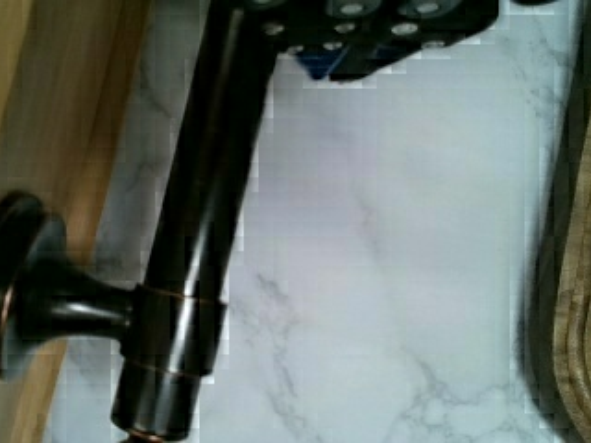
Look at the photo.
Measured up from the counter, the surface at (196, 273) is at 113 mm.
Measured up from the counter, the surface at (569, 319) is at 17 mm.
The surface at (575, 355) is 16 mm above the counter.
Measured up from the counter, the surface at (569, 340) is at 16 mm.
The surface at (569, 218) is 16 mm above the counter.
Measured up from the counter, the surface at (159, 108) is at 0 mm.
